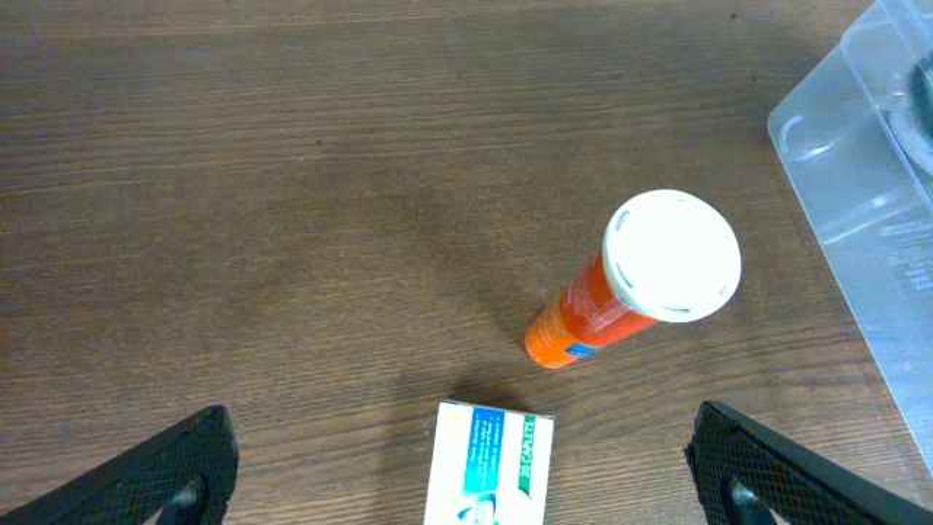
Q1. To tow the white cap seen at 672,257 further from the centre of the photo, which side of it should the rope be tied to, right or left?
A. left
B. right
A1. B. right

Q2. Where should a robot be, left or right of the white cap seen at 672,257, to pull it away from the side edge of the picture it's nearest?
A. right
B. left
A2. B. left

